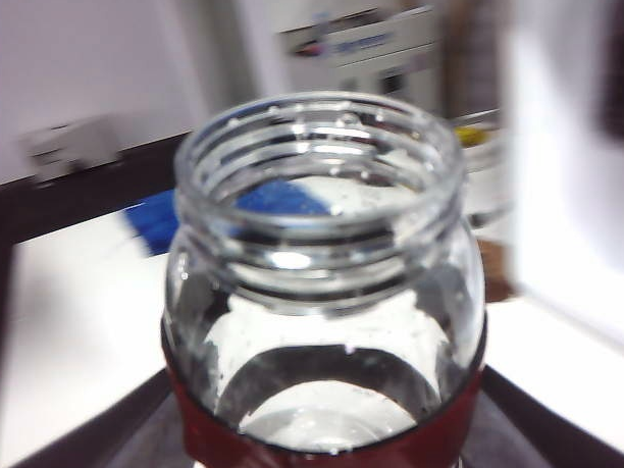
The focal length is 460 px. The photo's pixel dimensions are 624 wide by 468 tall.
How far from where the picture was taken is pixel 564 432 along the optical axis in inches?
2.82

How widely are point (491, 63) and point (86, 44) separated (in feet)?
8.908

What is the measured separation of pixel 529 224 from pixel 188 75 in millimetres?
3855

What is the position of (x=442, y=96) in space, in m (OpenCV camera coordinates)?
(0.639, -0.677, 2.275)

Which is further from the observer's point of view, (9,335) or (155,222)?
(155,222)

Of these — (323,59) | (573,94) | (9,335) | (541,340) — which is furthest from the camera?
(323,59)

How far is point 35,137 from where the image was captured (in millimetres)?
3220

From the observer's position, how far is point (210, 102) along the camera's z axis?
13.128 feet

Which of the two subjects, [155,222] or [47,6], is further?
[47,6]

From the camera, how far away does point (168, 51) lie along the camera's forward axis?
3596 mm

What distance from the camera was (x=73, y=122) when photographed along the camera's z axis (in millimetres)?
3392

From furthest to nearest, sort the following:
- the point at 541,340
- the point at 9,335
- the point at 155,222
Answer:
the point at 155,222, the point at 9,335, the point at 541,340

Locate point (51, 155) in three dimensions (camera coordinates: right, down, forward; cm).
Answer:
(-182.9, -55.2, 329.5)

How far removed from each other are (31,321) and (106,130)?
344.5cm

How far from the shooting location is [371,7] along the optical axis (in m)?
2.226

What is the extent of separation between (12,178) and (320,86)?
2556 millimetres

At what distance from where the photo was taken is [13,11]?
2.960m

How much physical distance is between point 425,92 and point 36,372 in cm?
211.9

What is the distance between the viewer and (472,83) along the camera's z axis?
215.7 cm

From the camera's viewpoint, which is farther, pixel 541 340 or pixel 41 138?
pixel 41 138

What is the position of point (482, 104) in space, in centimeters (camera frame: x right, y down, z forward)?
(80.0, -60.7, 216.8)

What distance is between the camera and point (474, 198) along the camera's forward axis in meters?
0.501

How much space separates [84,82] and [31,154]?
0.626 m
